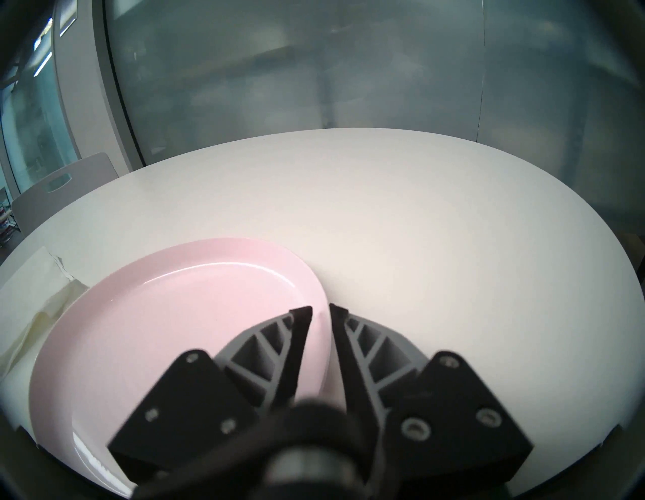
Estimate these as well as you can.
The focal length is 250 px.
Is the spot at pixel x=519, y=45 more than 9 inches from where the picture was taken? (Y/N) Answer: Y.
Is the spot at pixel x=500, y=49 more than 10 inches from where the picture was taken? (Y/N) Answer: Y.
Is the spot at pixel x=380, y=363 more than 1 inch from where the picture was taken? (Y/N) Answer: Y.
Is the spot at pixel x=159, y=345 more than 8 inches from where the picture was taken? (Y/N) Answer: N.
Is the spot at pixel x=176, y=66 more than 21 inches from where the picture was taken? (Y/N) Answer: Y.
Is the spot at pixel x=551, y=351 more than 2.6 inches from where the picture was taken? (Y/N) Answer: Y.
